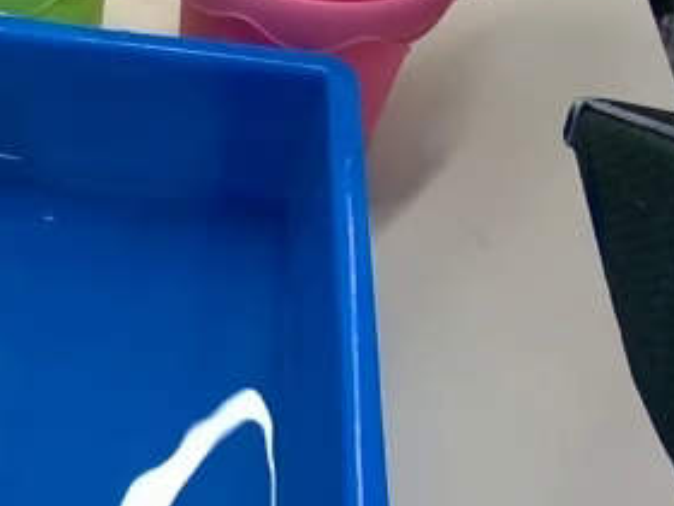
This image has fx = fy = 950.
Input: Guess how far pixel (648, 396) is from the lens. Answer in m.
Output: around 0.093 m
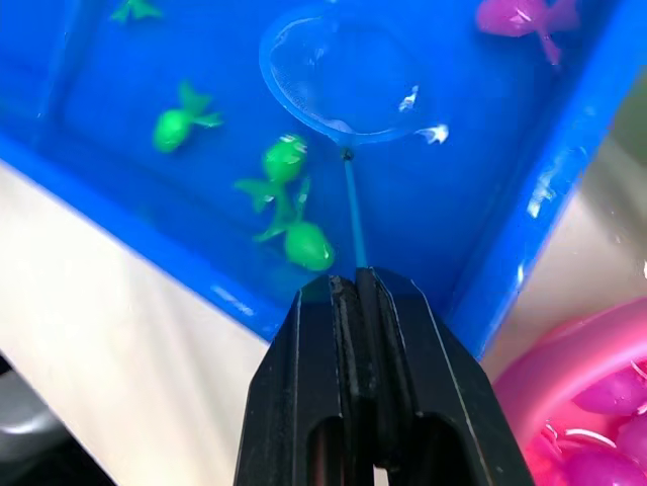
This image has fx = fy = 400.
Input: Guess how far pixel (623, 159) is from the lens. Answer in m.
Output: around 0.153 m
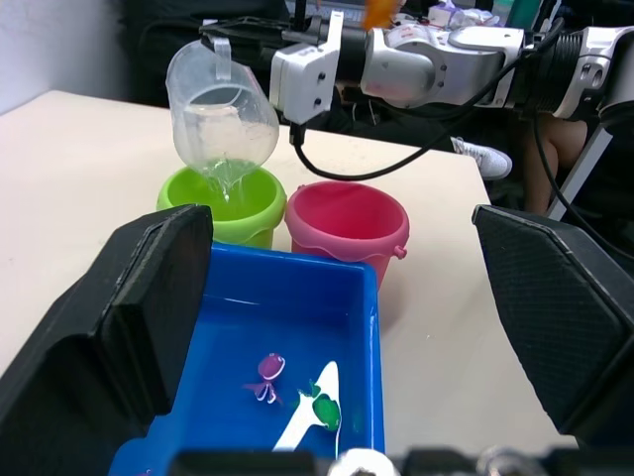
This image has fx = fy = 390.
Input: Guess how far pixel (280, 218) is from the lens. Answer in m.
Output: around 0.350 m
